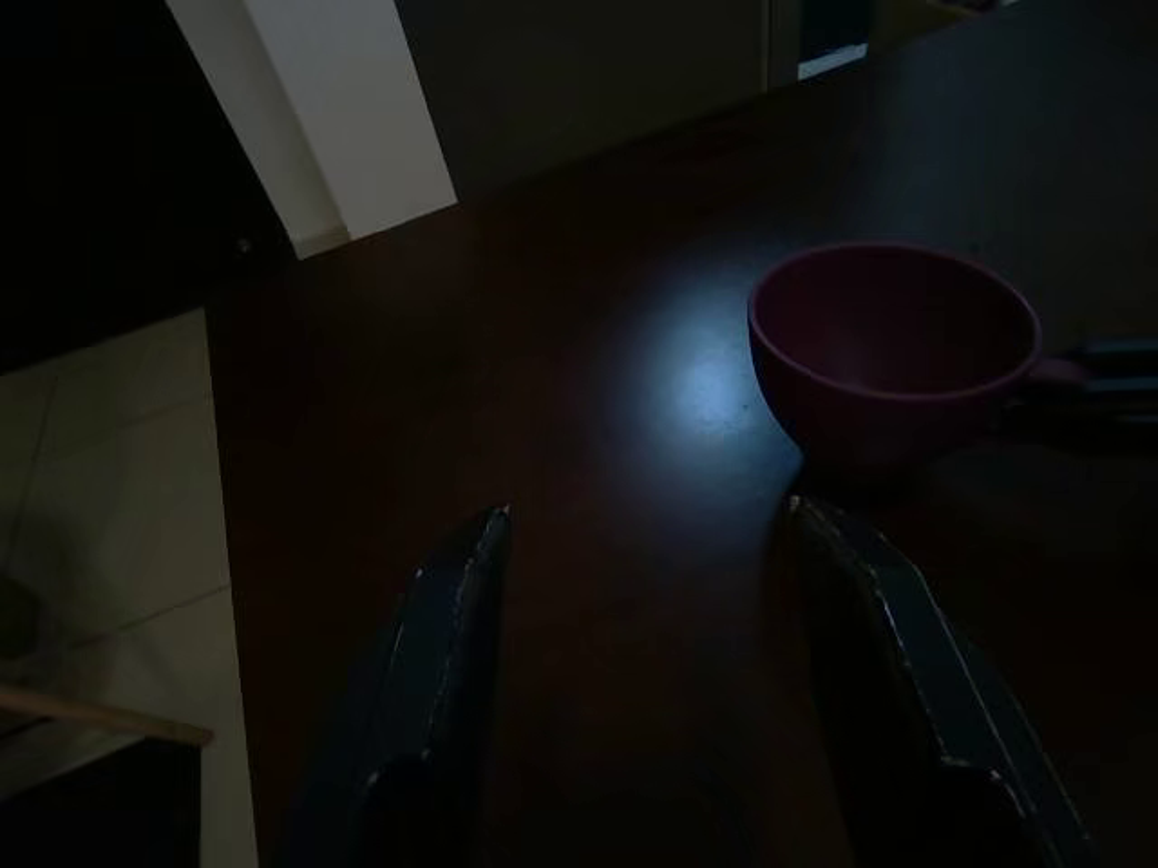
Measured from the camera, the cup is 29.6 centimetres away.
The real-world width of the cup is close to 9.2 centimetres.
